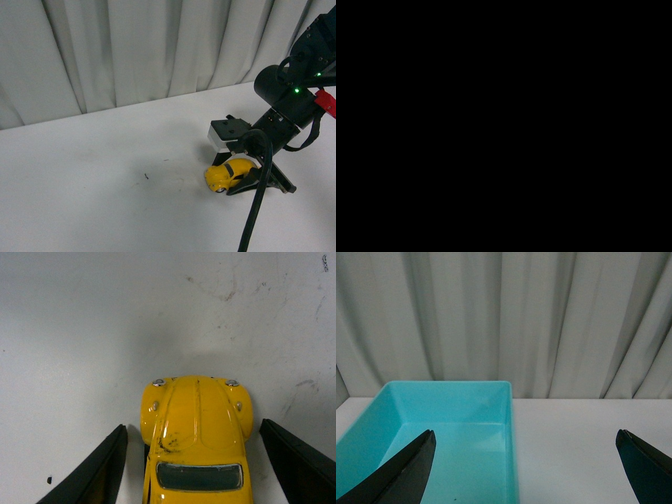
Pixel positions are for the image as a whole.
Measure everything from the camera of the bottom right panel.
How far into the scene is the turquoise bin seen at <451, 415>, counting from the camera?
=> Roughly 48.0 cm.
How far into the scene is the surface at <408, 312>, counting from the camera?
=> Roughly 43.8 cm.
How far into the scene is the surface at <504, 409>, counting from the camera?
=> Roughly 47.3 cm.
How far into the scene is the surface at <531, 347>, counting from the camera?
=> Roughly 49.3 cm.
